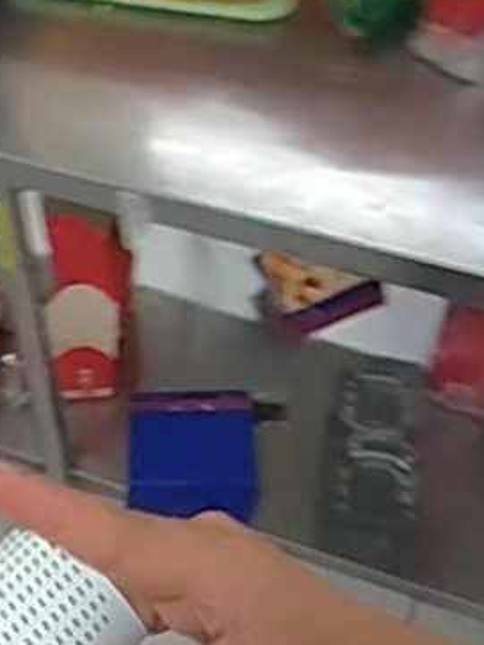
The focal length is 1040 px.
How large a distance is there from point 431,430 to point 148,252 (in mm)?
551

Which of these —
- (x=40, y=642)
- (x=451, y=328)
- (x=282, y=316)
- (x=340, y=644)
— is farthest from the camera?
(x=282, y=316)

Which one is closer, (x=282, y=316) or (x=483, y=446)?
(x=483, y=446)

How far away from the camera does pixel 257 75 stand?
3.576ft

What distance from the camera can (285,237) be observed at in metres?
0.902

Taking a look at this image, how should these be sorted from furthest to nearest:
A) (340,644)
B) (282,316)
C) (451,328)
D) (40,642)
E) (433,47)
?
(282,316) > (451,328) > (433,47) > (340,644) > (40,642)

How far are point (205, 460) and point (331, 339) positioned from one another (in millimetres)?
279

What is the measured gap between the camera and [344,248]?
882 millimetres

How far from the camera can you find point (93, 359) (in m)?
1.480

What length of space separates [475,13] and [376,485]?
67.3 centimetres

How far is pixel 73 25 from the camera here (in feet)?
3.561

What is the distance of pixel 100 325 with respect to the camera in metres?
1.525

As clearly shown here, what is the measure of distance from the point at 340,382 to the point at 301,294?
0.539 feet

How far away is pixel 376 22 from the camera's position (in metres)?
1.029

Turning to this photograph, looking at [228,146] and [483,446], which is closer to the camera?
[228,146]

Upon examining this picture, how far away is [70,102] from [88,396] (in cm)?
56.7

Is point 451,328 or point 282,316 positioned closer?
point 451,328

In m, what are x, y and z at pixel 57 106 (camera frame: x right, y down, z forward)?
(-0.204, -0.240, 1.136)

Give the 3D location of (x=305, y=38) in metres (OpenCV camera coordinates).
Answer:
(0.062, -0.287, 1.066)

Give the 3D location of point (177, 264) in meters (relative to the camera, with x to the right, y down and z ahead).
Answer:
(-0.110, -0.097, 1.738)

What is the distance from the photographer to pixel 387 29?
1.028 meters

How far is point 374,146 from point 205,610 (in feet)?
2.769

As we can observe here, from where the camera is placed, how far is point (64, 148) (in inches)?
45.42
